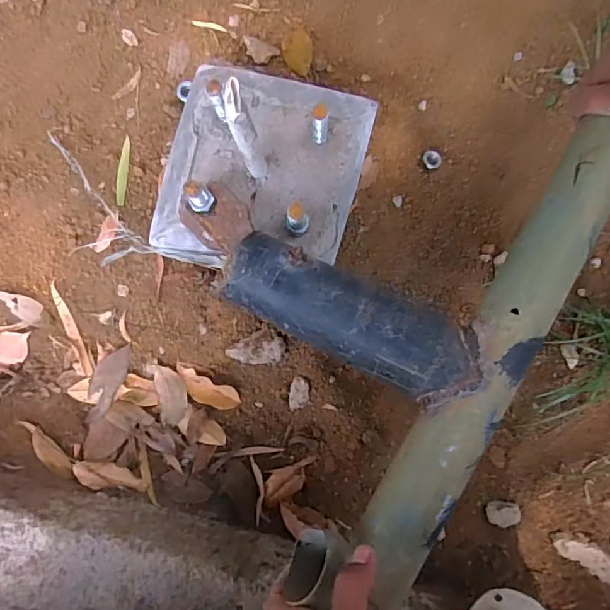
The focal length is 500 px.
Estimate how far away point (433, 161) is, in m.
0.603
